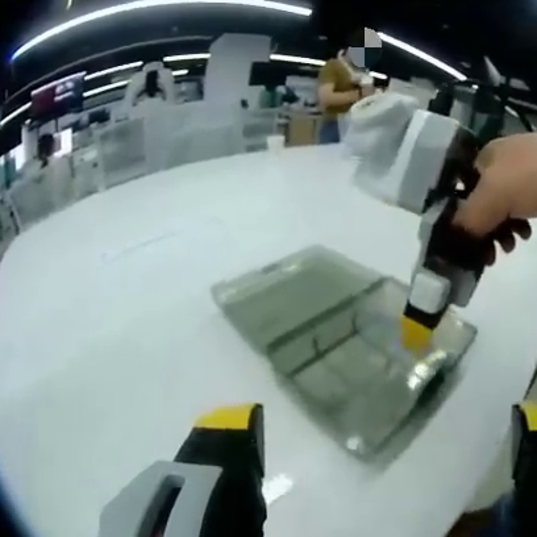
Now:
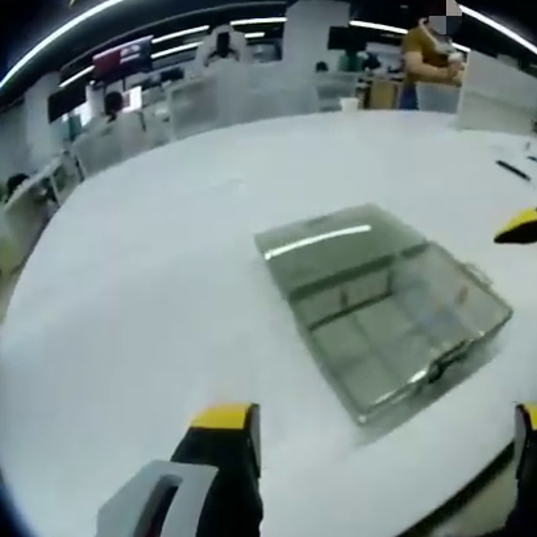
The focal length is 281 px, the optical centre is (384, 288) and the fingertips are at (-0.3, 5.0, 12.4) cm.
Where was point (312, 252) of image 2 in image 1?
[275, 300]
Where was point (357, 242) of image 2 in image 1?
[317, 286]
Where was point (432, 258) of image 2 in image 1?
[390, 292]
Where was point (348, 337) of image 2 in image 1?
[329, 379]
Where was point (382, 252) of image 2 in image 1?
[343, 293]
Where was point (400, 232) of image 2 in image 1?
[354, 271]
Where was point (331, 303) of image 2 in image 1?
[303, 349]
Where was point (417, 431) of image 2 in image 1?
[415, 456]
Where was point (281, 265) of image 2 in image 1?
[245, 317]
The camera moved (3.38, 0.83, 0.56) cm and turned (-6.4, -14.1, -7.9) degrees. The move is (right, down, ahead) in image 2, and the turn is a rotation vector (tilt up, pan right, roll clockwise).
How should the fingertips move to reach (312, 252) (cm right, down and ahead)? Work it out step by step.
Match in image 1: (275, 300)
Lens distortion: too large to triangulate
Estimated depth ≈ 30.6 cm
Right of the camera ≈ -8.1 cm
Down from the camera ≈ -4.1 cm
From the fingertips = (right, down, depth) − fingertips = (-8.1, -4.1, 30.6) − (-0.3, 5.0, 12.4) = (-7.8, -9.1, 18.2) cm
If I closed now, would that point be between the fingertips? no
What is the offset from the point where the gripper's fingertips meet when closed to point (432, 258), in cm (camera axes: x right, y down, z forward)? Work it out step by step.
Match in image 1: (390, 292)
Lens distortion: small
With the camera's turn undone = (390, 292) rotated by (6.4, 14.1, 7.9) degrees = (463, 266)
Shift in x = 463 − 432 = 31 px
Pixels from centre = 463 − 384 = 79 px
Depth = (focal length × move right − pixels from centre × move ahead) ÷ shift = (281 × 3.38 − 79 × 0.56) ÷ 31 = (949.78 − 44.24) ÷ 31 = 905.54 ÷ 31 = 29.2 cm
Right of the camera = (x − centre x) × depth ÷ focal length = (432 − 384) × 29.2 ÷ 281 = 5.0 cm
Down from the camera = (y − centre y) × depth ÷ focal length = (258 − 288) × 29.2 ÷ 281 = -3.1 cm
From the fingertips = (right, down, depth) − fingertips = (5.0, -3.1, 29.2) − (-0.3, 5.0, 12.4) = (5.3, -8.1, 16.8) cm
If I closed now, would that point be between the fingertips? no
